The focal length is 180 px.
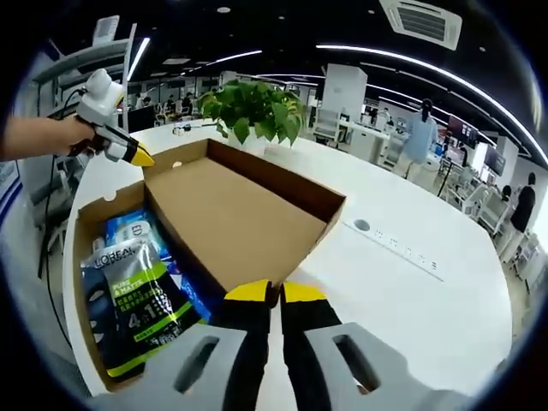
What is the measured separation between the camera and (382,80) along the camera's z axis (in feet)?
13.609

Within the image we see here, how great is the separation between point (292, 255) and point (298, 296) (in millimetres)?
82

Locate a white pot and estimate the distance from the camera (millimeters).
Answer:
(252,143), 593 millimeters

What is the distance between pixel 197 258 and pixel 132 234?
0.565 feet

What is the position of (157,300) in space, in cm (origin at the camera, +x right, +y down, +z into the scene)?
(-11.1, 9.4, 12.6)

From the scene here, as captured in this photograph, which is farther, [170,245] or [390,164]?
[390,164]

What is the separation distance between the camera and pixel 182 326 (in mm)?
112

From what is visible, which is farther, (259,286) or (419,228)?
(419,228)

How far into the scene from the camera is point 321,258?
0.289 m

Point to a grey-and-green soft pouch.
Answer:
[137,300]

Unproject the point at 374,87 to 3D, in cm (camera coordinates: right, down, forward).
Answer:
(343.2, -394.2, 458.9)

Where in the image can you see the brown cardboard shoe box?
(75, 257)

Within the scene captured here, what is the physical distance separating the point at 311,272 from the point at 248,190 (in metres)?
0.157

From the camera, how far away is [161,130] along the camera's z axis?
1.073 m

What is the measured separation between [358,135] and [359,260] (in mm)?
2903

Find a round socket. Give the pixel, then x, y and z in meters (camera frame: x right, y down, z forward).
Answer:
[360,227], at (0.193, 0.057, 0.371)

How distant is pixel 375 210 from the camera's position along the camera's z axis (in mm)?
440

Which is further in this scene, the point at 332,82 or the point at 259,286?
the point at 332,82

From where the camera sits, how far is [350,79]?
13.480 ft

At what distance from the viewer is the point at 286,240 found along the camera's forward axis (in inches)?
7.34

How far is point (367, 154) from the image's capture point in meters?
2.638
